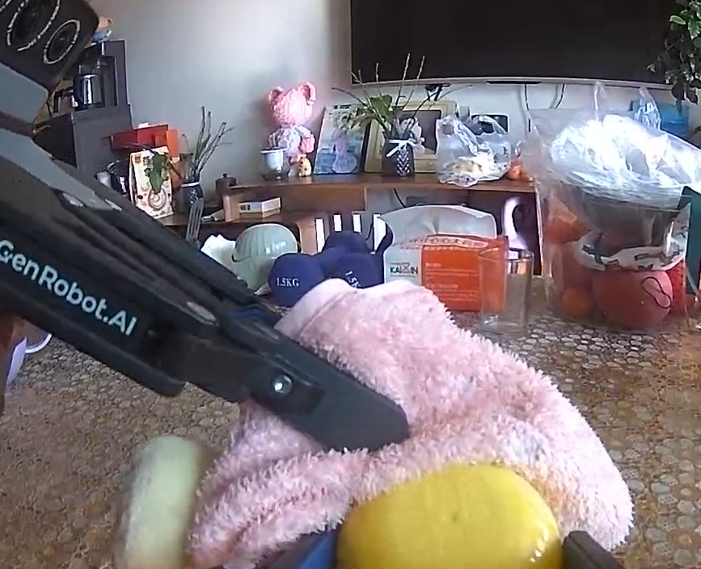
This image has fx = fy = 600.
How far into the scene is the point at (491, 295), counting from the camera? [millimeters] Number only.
588

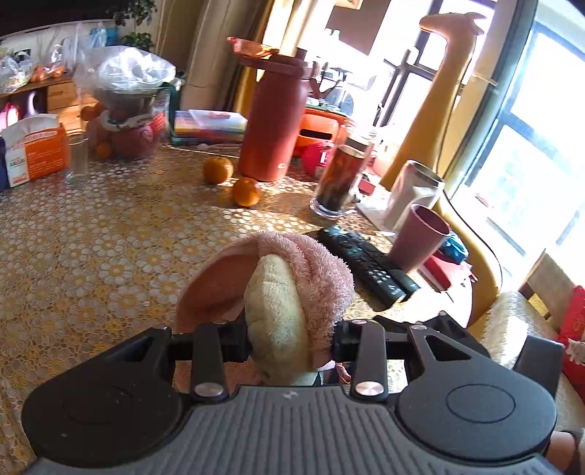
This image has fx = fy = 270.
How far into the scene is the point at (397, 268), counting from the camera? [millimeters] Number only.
400

